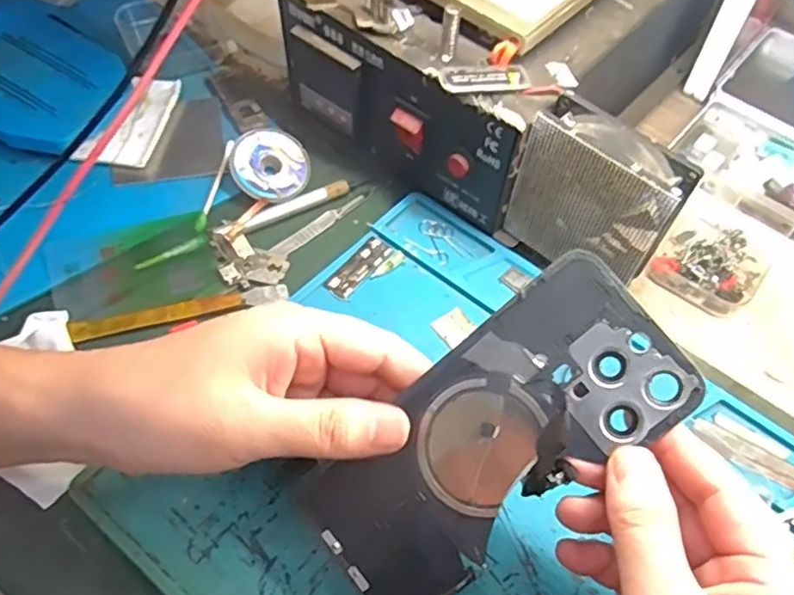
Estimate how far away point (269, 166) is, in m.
0.374
